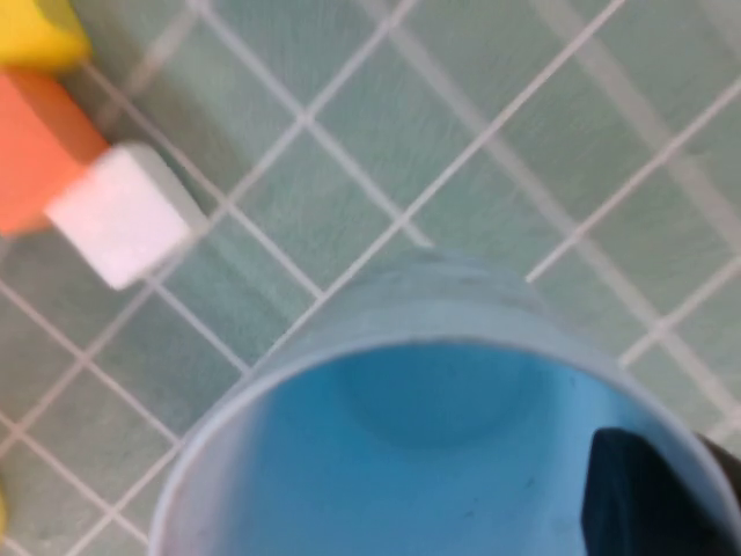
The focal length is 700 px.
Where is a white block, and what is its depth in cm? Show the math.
Pixel: (130, 213)
Endpoints: (89, 170), (165, 256)
Size in the image = √((165 - 89)² + (256 - 170)²) = 115 px
Real size ≈ 4.0 cm
Distance = focal length × real size / size in the image = 700 × 4.0 / 115 = 24.3 cm
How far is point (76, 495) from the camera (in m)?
0.309
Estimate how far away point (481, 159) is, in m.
0.282
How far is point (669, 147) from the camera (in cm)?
28.2
